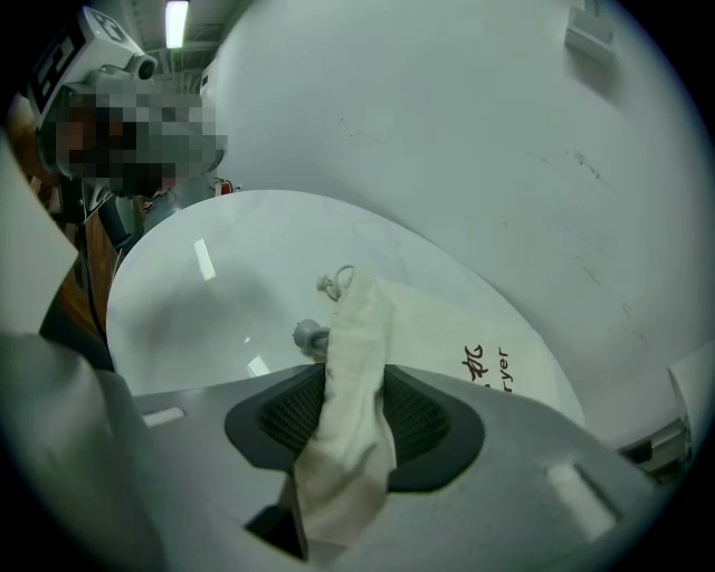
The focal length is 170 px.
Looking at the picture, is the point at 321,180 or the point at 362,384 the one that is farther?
the point at 321,180

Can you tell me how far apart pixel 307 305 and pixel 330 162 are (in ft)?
1.63

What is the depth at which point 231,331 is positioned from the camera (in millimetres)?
150

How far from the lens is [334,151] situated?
17.27 inches

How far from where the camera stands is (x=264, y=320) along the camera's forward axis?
6.62 inches

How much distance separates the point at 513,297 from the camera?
0.938 feet

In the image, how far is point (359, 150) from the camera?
389mm

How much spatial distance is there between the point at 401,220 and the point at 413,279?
20.5cm

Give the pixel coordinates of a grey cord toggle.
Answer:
[308, 332]

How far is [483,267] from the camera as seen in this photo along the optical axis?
31.4 cm

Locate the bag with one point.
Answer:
(448, 334)

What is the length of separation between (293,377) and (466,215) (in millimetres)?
389

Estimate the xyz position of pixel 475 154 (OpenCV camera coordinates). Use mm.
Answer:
(225, -245, 233)

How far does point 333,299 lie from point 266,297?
8.1cm

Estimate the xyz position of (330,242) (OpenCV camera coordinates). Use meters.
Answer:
(-0.046, -0.072, 0.289)

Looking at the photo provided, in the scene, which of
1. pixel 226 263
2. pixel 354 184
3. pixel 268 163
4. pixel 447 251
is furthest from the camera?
pixel 268 163

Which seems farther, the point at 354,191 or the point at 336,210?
the point at 354,191

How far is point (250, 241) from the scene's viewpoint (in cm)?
25.1

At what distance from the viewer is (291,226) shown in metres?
0.30
